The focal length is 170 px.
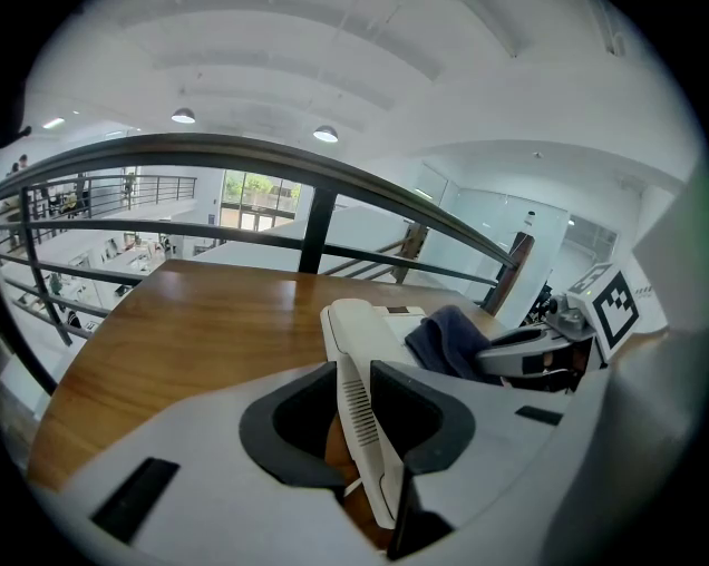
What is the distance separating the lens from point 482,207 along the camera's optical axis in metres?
3.86

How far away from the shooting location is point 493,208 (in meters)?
3.57

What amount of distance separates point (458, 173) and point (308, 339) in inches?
225.63

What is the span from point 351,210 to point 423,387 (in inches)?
89.95

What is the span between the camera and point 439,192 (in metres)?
4.31

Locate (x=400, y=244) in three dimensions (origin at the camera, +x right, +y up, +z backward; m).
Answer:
(0.756, 0.631, -2.671)

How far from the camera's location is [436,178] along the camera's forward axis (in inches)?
160.42

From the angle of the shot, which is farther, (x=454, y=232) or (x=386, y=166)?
(x=386, y=166)

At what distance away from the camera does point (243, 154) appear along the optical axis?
0.28 meters

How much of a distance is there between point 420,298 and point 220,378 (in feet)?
1.81

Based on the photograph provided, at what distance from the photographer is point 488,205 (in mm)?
3680

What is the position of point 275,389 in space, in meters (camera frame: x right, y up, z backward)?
(-0.036, -0.049, -0.066)

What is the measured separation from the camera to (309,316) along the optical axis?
0.965 ft

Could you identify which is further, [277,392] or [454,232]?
[454,232]

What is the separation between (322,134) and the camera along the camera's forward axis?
10.663 ft

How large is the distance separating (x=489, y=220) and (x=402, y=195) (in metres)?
4.96

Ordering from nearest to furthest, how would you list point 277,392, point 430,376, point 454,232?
point 277,392
point 430,376
point 454,232
